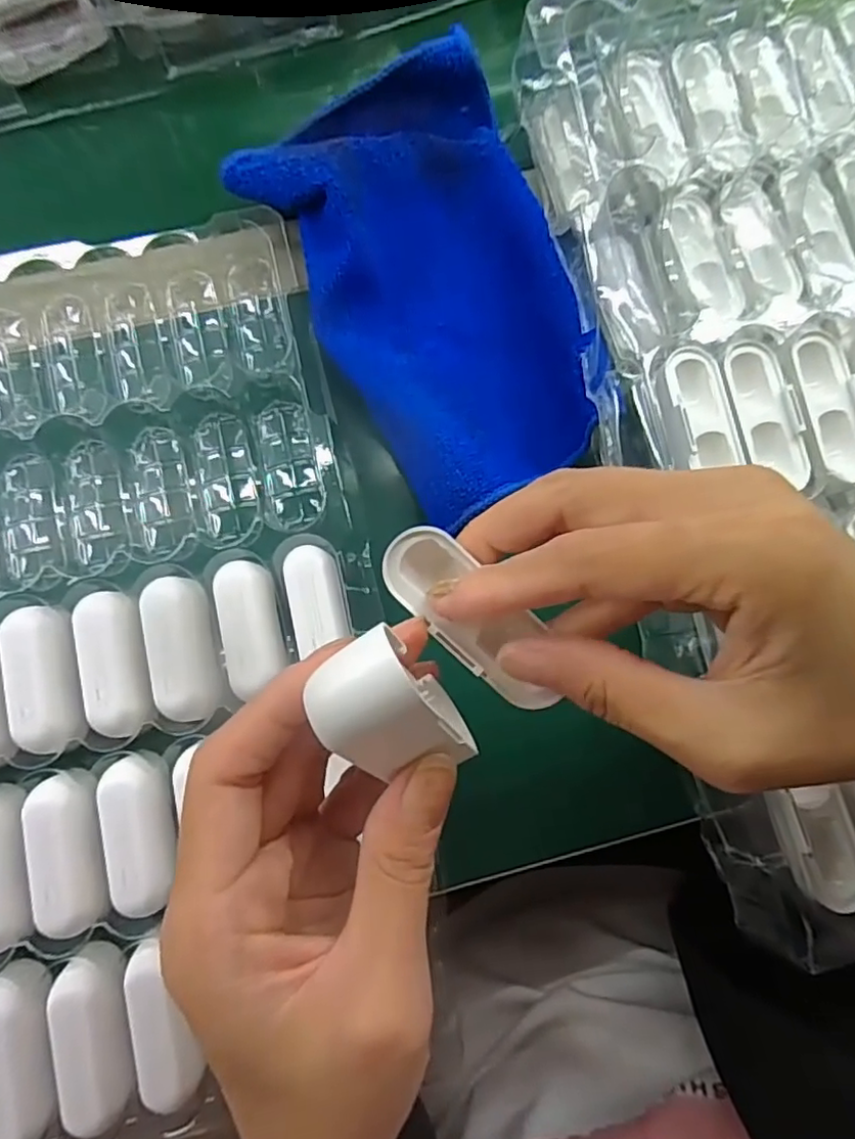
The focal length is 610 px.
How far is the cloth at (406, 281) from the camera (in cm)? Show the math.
Opposite edges: (338, 98), (553, 470)
Physical size ~ 20.5 cm
Size in pixels = sqrt((553 - 338)**2 + (470 - 98)**2) = 430 px
Depth = focal length * physical size / size in pixels = 610 * 20.5 / 430 = 29.1 cm
